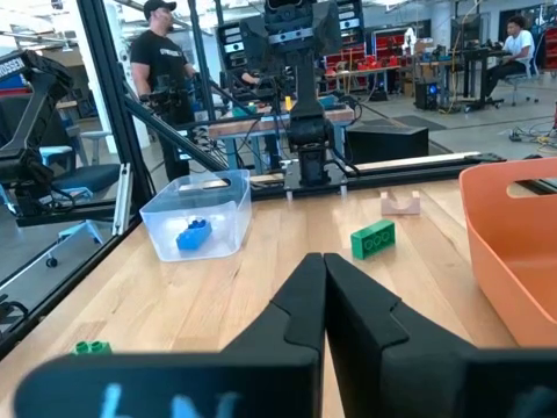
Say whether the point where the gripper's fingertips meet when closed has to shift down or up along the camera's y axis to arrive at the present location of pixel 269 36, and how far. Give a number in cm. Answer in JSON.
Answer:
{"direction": "up", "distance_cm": 24.3}

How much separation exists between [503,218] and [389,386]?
0.415 m

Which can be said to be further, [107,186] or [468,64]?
[468,64]

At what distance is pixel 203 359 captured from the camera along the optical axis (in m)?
0.035

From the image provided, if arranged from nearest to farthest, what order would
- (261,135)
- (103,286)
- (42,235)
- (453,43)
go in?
(103,286), (261,135), (42,235), (453,43)

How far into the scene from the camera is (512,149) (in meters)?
3.300

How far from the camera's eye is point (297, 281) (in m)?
0.084

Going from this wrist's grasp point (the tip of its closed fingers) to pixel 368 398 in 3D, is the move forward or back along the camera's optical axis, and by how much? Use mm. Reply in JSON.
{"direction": "back", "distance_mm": 44}

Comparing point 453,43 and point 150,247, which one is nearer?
point 150,247

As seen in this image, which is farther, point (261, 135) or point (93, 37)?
point (261, 135)

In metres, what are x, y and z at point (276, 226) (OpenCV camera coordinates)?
(-0.002, 0.030, 0.620)

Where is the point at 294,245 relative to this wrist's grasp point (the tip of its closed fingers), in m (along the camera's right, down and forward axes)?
(0.009, 0.035, 0.437)

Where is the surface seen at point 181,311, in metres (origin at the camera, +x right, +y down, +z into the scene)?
(-0.109, 0.116, 0.427)

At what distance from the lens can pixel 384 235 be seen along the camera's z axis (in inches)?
19.45

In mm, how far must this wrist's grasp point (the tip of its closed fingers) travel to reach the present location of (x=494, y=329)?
296

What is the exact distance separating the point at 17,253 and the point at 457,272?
302.7 cm

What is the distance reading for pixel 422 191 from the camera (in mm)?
680

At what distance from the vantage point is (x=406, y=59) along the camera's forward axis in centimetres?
504.0

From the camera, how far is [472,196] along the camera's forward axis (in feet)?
1.288

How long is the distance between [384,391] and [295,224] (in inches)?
22.18

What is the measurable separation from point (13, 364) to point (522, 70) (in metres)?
5.819

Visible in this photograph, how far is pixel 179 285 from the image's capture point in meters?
0.484

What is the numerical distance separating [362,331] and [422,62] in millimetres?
5635

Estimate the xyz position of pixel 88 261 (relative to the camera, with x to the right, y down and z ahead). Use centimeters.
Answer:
(-29.3, 8.1, 58.5)

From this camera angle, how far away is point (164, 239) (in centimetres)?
54.0

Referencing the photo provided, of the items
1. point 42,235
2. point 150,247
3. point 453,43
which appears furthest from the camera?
point 453,43

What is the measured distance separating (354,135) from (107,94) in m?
2.284
